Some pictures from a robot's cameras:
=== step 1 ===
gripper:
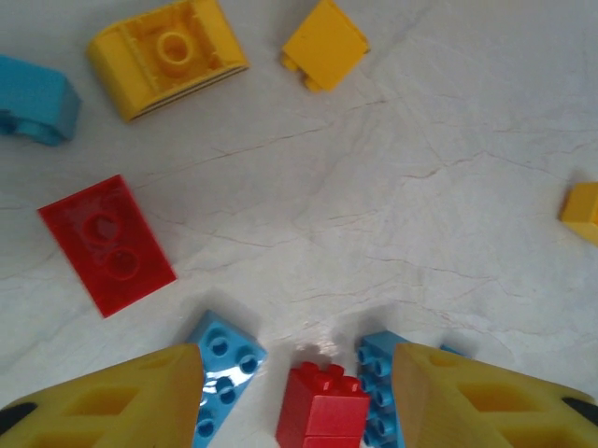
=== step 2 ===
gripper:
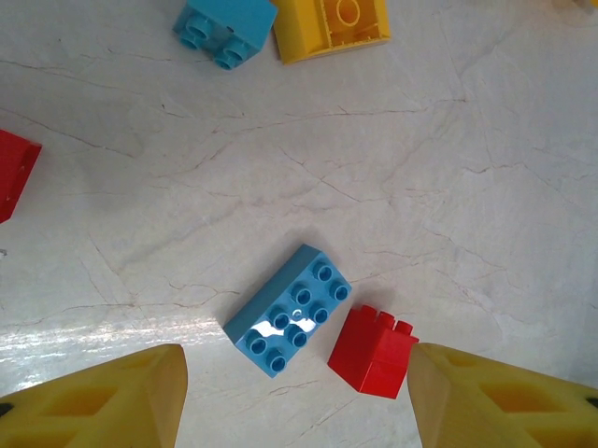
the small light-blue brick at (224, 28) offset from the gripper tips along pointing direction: 9 centimetres.
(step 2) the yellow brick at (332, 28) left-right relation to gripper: Right.
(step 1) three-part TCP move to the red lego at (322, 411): 1 centimetre right, 8 centimetres down and 5 centimetres forward.
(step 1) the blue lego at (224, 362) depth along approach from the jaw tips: 5 centimetres.
